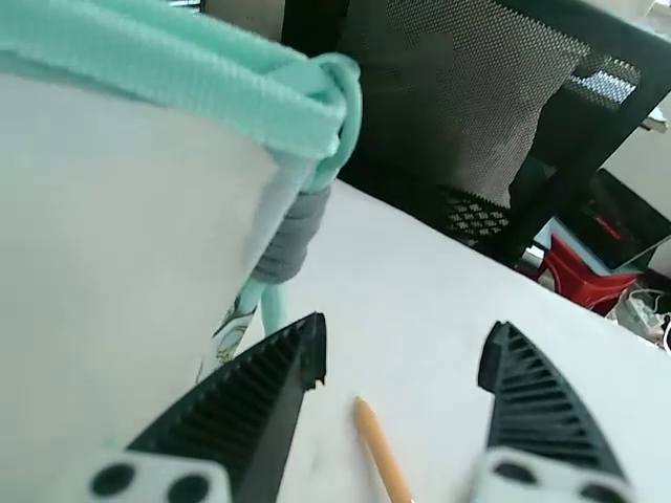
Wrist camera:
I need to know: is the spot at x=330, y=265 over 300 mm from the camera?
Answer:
yes
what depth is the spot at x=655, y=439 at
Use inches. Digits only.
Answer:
14.7
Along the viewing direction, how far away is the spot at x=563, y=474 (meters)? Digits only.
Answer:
0.082
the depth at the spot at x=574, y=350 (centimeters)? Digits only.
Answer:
41.2
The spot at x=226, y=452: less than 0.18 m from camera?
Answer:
yes
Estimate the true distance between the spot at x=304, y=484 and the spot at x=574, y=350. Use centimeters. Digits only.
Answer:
27.9
